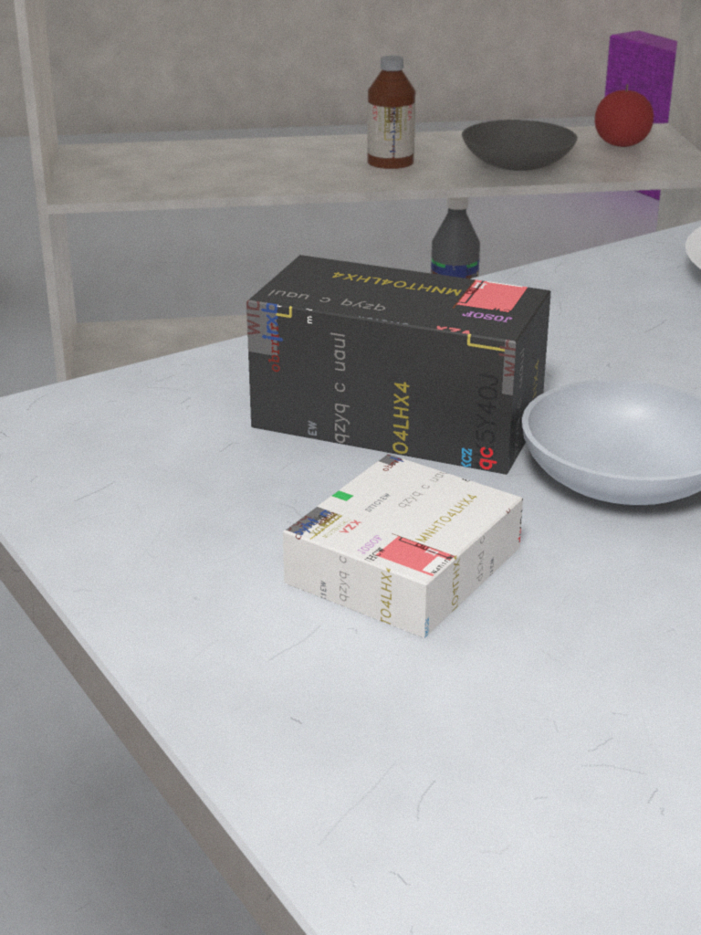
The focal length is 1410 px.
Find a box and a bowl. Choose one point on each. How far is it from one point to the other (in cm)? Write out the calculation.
Box: pixel (397, 361), depth ≈ 68.6 cm
Bowl: pixel (618, 439), depth ≈ 71.6 cm
Difference across the image ≈ 11.9 cm
Depth difference = 71.6 - 68.6 = 3.0 cm
Straight-line distance = sqrt(difference across the image^2 + depth difference^2) = sqrt(11.9^2 + 3.0^2) = 12.3 cm
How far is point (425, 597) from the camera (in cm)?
56.6
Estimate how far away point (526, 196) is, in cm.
349.0
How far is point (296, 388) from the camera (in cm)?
71.5
